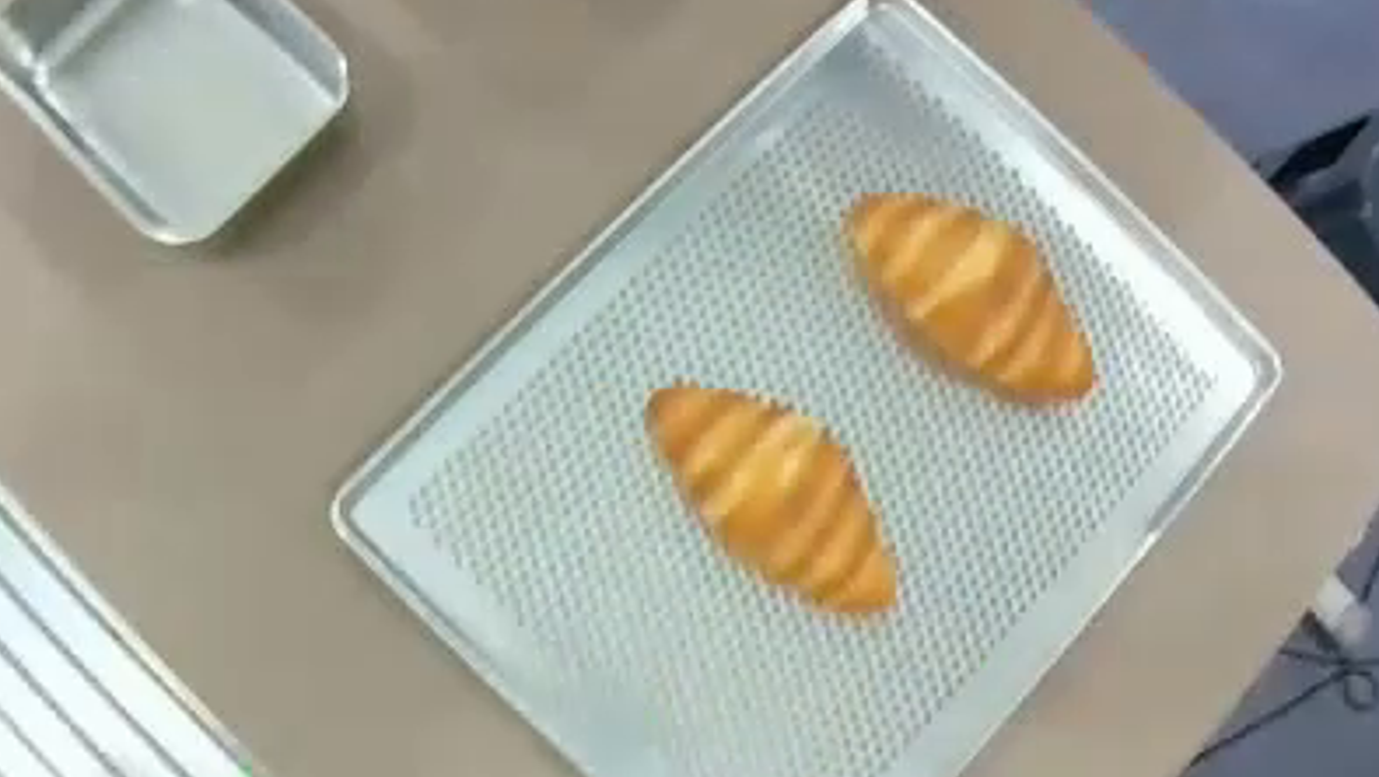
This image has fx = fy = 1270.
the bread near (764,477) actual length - 0.124 meters.
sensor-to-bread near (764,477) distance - 0.561 meters.
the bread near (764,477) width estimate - 0.068 meters.
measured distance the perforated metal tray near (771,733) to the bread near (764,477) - 0.126 meters.
